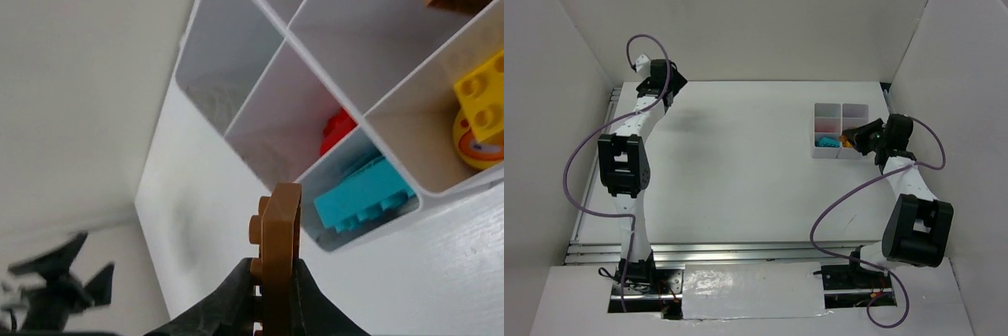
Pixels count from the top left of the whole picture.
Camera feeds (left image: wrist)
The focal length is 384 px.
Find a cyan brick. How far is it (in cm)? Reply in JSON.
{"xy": [362, 200], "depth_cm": 21.5}
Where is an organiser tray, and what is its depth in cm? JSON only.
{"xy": [396, 93], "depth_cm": 16.5}
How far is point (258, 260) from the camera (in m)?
0.129
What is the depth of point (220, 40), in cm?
23.5
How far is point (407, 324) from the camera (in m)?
0.305
